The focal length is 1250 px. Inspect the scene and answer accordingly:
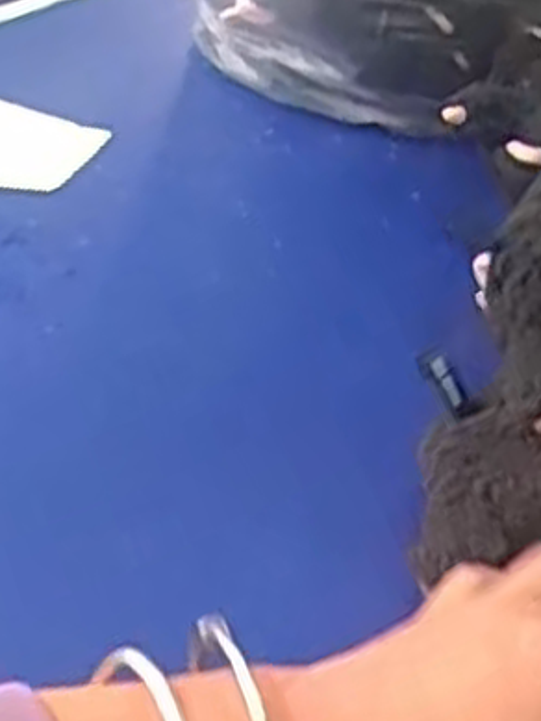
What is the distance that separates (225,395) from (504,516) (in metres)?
0.15

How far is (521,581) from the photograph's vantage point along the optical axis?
1.456ft

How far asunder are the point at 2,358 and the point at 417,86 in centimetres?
34.6

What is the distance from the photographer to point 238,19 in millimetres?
823

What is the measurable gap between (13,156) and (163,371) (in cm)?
24.5

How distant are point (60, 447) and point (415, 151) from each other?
350 millimetres

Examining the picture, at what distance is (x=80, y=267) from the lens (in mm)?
647

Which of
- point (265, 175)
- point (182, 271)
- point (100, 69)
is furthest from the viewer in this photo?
point (100, 69)

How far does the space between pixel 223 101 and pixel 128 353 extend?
0.29 metres

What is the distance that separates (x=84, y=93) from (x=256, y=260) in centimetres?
21.4

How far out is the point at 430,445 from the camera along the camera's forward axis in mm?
507

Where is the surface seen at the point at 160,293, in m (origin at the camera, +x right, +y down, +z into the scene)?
(-0.055, -0.033, 0.622)

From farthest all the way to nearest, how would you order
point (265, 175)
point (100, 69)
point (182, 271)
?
1. point (100, 69)
2. point (265, 175)
3. point (182, 271)

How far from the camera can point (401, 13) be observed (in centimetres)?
75.8

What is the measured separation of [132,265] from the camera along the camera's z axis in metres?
0.64

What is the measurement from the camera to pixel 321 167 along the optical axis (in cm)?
76.6

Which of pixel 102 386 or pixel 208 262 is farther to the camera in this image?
pixel 208 262

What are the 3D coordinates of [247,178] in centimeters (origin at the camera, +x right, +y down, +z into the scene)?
(-1.4, -10.8, 74.0)

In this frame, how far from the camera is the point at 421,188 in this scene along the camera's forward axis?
2.423ft

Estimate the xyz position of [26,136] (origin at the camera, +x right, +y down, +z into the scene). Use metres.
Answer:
(-0.149, -0.137, 0.759)

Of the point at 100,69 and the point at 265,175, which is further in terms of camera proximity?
the point at 100,69

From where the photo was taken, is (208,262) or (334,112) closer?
(208,262)

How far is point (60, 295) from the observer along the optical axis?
0.63m
